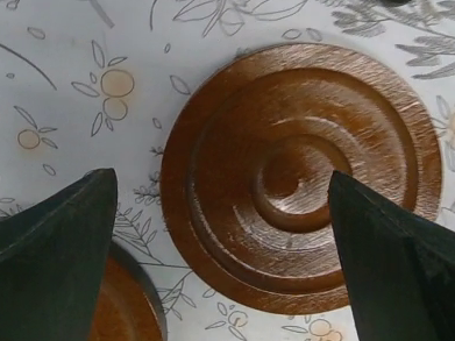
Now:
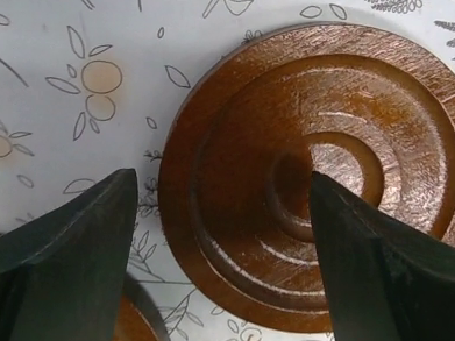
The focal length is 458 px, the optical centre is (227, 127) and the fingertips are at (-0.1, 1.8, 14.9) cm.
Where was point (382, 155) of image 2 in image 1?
[350, 156]
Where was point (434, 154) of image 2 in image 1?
[396, 156]
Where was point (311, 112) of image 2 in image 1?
[290, 117]
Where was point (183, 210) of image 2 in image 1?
[180, 199]
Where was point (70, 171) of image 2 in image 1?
[86, 162]
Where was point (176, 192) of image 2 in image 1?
[175, 184]
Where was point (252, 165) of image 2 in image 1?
[240, 161]
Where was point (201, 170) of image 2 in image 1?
[197, 165]
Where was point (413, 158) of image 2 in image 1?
[378, 160]
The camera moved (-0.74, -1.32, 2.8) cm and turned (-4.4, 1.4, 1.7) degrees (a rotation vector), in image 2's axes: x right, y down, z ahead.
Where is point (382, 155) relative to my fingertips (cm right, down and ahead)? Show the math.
Match in image 1: (350, 156)
Lens distortion: small
Corrected for the turn = (350, 156) rotated by (4.4, -1.4, -1.7) degrees = (338, 117)
Parallax in x = 338 - 382 = -44 px
Pixels from centre = 338 - 227 = 111 px
Depth = (focal length × move right - pixels from centre × move ahead) / parallax = (458 × (-0.74) - 111 × 2.8) / (-44) = (-338.92 - 310.8) / (-44) = -649.72 / (-44) = 14.8 cm
Right of the camera = (x - centre x) × depth / focal length = (382 - 227) × 14.8 / 458 = 5.0 cm
Down from the camera = (y - centre y) × depth / focal length = (155 - 127) × 14.8 / 458 = 0.9 cm
From the fingertips = (right, down, depth) - fingertips = (5.0, 0.9, 14.8) - (-0.1, 1.8, 14.9) = (5.1, -0.9, -0.1) cm
Would closing now pinch that exact spot? no
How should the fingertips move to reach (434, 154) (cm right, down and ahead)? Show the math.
Match in image 1: (396, 156)
Lens distortion: small
Corrected for the turn = (396, 156) rotated by (4.4, -1.4, -1.7) degrees = (383, 116)
Parallax in x = 383 - 434 = -51 px
Pixels from centre = 383 - 227 = 156 px
Depth = (focal length × move right - pixels from centre × move ahead) / parallax = (458 × (-0.74) - 156 × 2.8) / (-51) = (-338.92 - 436.8) / (-51) = -775.72 / (-51) = 15.2 cm
Right of the camera = (x - centre x) × depth / focal length = (434 - 227) × 15.2 / 458 = 6.9 cm
Down from the camera = (y - centre y) × depth / focal length = (154 - 127) × 15.2 / 458 = 0.9 cm
From the fingertips = (right, down, depth) - fingertips = (6.9, 0.9, 15.2) - (-0.1, 1.8, 14.9) = (7.0, -0.9, 0.3) cm
Would closing now pinch that exact spot? no
